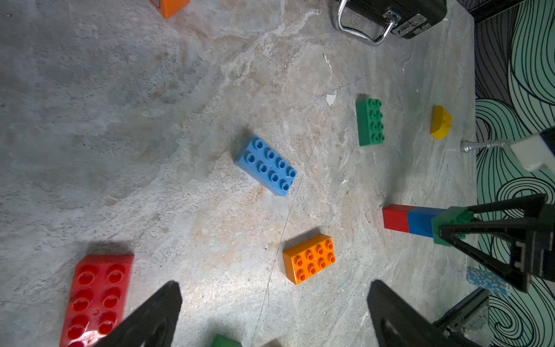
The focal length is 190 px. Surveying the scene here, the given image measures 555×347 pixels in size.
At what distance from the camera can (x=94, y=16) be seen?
15.3 cm

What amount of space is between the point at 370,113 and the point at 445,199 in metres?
0.330

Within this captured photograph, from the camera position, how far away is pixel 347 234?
0.290 metres

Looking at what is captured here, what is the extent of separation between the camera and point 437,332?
0.207 ft

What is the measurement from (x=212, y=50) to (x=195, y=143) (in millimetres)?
91

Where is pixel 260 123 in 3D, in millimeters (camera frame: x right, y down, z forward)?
(-15, -57, 222)

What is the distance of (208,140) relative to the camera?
0.636ft

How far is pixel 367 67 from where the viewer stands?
317mm

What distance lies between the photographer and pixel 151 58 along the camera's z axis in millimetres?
172

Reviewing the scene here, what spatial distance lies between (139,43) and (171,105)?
52 millimetres

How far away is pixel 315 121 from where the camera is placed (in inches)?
10.33

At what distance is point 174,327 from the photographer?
0.293 feet

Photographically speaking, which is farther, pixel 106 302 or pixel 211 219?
pixel 211 219

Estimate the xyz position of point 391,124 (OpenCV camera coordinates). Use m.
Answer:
(0.210, -0.089, 0.348)

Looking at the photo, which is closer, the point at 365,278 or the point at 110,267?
the point at 110,267

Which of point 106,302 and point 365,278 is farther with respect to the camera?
point 365,278

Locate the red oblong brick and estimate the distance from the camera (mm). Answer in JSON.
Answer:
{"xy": [97, 295], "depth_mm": 137}

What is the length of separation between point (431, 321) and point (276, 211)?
44.8cm
